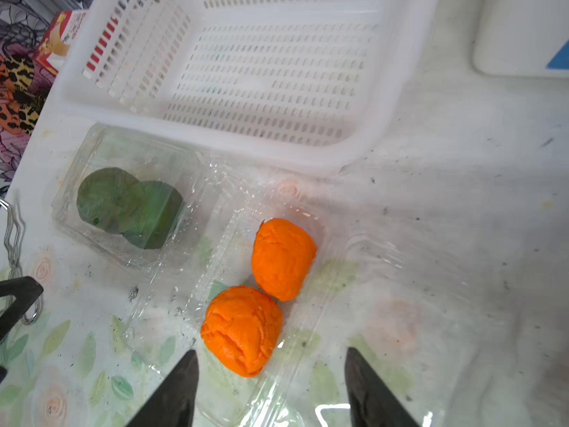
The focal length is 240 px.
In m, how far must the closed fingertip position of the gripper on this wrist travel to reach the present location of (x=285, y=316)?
0.14

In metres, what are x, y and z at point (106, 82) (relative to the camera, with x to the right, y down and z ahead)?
(-0.228, -0.156, 0.297)

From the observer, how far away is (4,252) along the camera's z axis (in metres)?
0.36

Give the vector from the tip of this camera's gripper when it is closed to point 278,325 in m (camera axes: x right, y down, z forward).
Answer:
(-0.001, 0.036, 0.110)

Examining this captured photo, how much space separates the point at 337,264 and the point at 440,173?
121mm

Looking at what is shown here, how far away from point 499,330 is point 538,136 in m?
0.15

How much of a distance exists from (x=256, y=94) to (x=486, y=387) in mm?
341

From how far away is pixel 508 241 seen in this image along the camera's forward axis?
202 millimetres

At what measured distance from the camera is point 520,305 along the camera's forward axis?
189mm

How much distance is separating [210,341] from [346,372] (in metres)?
0.14

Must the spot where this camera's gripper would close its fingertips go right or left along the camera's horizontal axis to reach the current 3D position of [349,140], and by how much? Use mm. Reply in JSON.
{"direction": "right", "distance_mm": 44}

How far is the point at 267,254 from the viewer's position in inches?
7.78

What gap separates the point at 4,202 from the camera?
0.38 meters

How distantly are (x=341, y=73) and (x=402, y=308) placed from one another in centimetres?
23.9

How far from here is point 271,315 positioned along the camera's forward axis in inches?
7.80

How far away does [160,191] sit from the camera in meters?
0.25

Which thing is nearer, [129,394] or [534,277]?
[534,277]

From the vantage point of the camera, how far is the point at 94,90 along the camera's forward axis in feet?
0.94

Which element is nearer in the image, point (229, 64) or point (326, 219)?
point (326, 219)

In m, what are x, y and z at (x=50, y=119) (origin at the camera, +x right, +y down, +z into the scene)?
(-0.436, -0.162, 0.422)

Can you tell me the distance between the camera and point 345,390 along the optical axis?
0.653 feet

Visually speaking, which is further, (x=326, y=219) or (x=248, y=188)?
(x=248, y=188)

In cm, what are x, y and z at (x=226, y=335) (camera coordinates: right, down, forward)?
(-4.6, 9.0, 18.4)

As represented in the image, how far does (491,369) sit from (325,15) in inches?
14.81

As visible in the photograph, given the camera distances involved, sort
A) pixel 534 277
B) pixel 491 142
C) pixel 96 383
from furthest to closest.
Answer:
pixel 96 383, pixel 491 142, pixel 534 277

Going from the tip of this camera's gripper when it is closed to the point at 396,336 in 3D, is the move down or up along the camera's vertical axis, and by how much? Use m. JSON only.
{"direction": "down", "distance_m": 0.041}

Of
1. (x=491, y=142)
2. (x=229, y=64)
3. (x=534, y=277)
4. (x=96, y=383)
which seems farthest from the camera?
(x=229, y=64)
